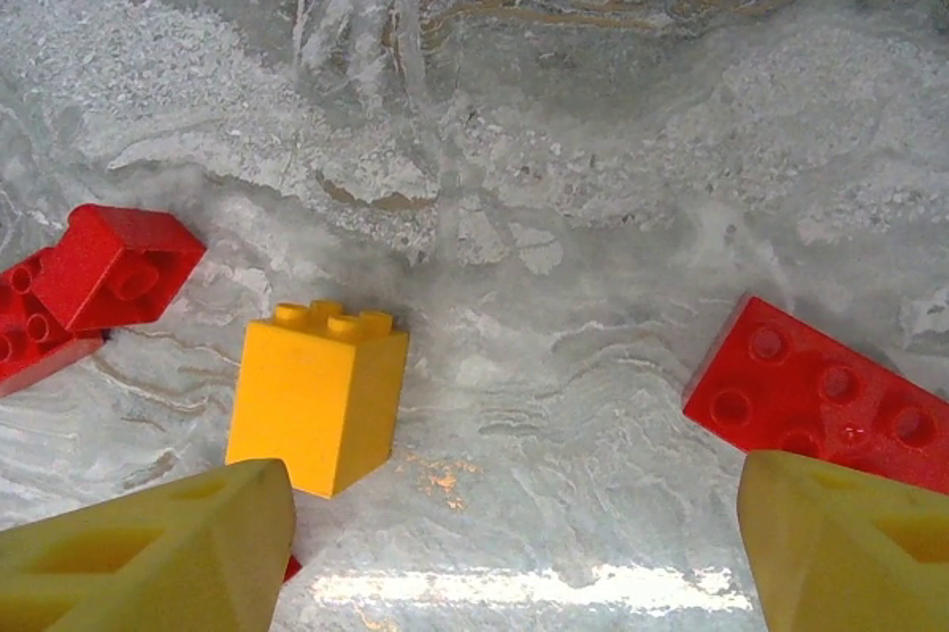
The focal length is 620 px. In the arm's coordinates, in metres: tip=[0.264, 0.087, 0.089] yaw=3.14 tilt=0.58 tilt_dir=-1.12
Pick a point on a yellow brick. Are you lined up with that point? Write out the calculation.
Yellow brick: pixel (319, 386)
Going straight down, the gripper lands at: (593, 402)
Offset right in the image ≈ -0.062 m
Offset up in the image ≈ 0.008 m
Image right, in the arm's axes = (cos(yaw), sin(yaw)) = (cos(3.14), sin(3.14)) = (-1.000, 0.002)
Image up, in the arm's axes = (-sin(yaw), cos(yaw)) = (-0.002, -1.000)
Move = offset right * image right + offset up * image up = -0.062 * (-1.000, 0.002) + 0.008 * (-0.002, -1.000) = (0.062, -0.008) m
New position = tip + move = (0.264, 0.087) + (0.062, -0.008) = (0.326, 0.079) m
Distance to move = sqrt(0.062^2 + (-0.008)^2) = 0.063 m
Lined up (within 0.02 m)? 0.063 >= 0.02, so no
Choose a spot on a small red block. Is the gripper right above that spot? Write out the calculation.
Small red block: pixel (121, 262)
Going straight down, the gripper lands at: (593, 402)
Offset right in the image ≈ -0.126 m
Offset up in the image ≈ 0.041 m
Image right, in the arm's axes = (cos(yaw), sin(yaw)) = (cos(3.14), sin(3.14)) = (-1.000, 0.002)
Image up, in the arm's axes = (-sin(yaw), cos(yaw)) = (-0.002, -1.000)
Move = offset right * image right + offset up * image up = -0.126 * (-1.000, 0.002) + 0.041 * (-0.002, -1.000) = (0.126, -0.041) m
New position = tip + move = (0.264, 0.087) + (0.126, -0.041) = (0.390, 0.046) m
Distance to move = sqrt(0.126^2 + (-0.041)^2) = 0.133 m
Lined up (within 0.02 m)? 0.133 >= 0.02, so no
